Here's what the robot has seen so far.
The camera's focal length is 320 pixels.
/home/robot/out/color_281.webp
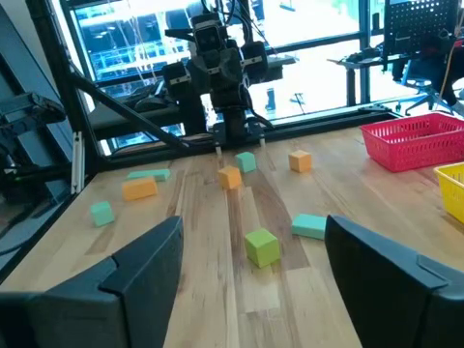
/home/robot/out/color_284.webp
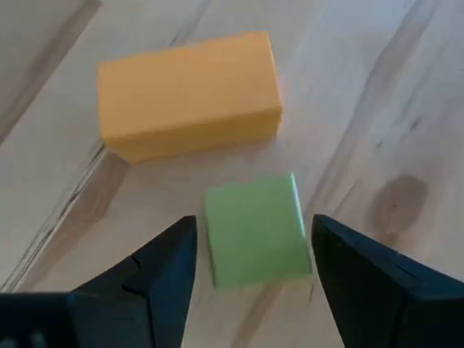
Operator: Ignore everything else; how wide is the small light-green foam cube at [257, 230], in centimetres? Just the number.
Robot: 3.0
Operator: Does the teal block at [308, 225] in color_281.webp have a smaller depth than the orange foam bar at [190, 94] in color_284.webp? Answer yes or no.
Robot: no
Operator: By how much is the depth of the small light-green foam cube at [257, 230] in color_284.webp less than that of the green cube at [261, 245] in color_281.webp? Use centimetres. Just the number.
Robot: 26.0
